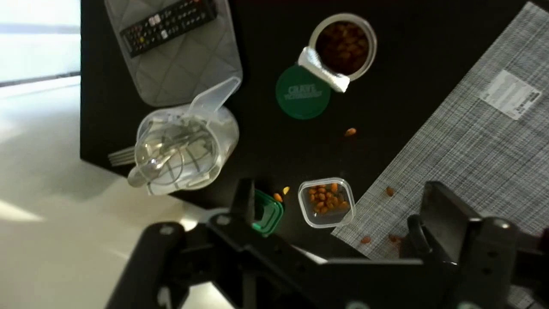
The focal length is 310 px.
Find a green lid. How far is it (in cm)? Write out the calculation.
Position in the image: (303, 91)
Endpoints: (278, 79), (323, 109)
Span in the image = √((323 − 278)² + (109 − 79)²) = 54 px
Actual span ≈ 8.7 cm
Distance = focal length × actual span / span in the image = 310 × 8.7 / 54 = 49.9 cm
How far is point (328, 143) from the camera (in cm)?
52.3
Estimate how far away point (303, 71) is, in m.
0.49
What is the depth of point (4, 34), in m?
0.69
